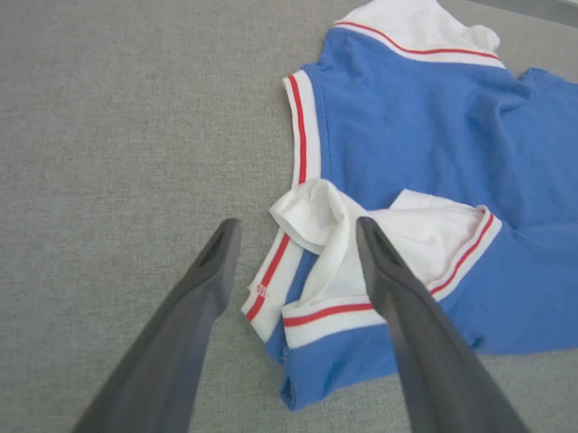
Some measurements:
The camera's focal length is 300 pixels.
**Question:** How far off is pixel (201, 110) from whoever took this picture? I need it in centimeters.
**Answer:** 19.1 centimeters

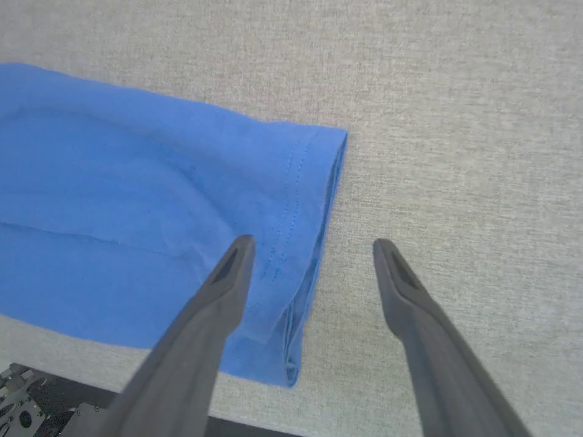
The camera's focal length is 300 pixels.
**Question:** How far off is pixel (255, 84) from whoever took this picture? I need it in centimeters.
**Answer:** 14.8 centimeters

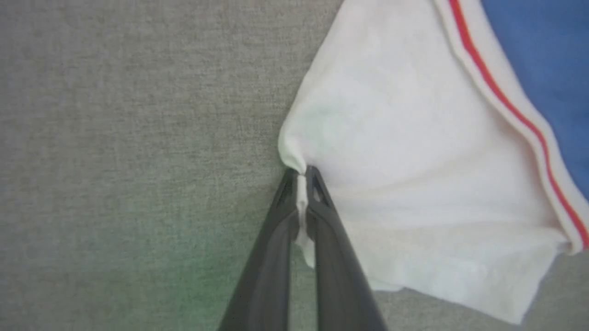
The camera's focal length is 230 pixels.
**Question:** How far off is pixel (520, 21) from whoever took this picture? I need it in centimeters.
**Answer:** 10.2 centimeters

